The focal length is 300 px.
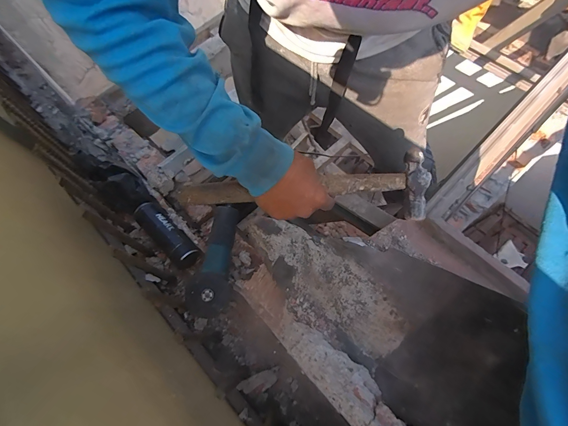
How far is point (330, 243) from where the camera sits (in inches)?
20.90

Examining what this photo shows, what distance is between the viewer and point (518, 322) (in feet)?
1.078

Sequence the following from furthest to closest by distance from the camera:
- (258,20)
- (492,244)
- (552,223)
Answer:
(492,244), (258,20), (552,223)

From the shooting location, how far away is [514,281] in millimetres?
440

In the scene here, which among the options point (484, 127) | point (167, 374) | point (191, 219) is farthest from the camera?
point (484, 127)

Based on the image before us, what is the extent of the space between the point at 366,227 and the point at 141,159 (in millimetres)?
794

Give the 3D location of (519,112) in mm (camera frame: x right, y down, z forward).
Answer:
(500, -213, 637)

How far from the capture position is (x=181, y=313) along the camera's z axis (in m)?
0.807

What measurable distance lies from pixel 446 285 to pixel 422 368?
4.57 inches

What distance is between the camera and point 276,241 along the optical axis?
55.2 centimetres

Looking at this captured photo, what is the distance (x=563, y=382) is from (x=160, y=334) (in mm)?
807

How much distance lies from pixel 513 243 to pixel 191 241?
2.561 metres

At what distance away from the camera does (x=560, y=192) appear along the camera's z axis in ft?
0.747

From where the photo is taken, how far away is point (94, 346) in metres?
0.741

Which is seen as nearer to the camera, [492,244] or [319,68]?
[319,68]

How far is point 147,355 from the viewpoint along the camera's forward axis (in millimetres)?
761

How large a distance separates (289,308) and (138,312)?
50.1cm

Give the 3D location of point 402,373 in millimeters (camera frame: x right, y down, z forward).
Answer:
(151, 205, 383)

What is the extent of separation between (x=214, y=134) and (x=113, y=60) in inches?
4.29

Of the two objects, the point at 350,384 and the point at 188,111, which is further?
the point at 350,384

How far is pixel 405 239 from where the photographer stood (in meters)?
0.530

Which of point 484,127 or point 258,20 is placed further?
point 484,127

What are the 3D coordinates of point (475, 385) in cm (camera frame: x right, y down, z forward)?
(20.4, 18.4, 32.0)
